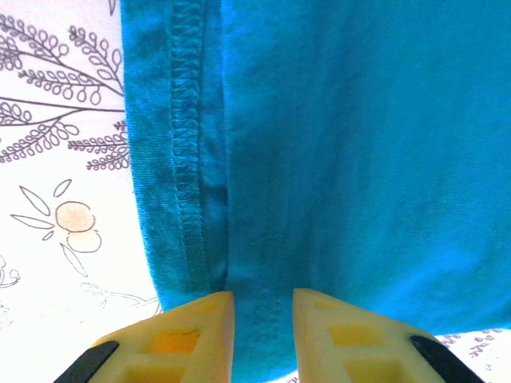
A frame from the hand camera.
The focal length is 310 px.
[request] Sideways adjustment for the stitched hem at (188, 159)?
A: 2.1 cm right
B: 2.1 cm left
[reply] B
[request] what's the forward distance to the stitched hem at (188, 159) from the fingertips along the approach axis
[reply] 1.2 cm
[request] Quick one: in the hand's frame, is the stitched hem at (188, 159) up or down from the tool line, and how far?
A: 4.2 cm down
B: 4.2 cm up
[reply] B
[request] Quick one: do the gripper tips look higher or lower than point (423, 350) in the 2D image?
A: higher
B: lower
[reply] A
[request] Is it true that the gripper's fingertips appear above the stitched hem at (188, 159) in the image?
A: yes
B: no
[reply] B
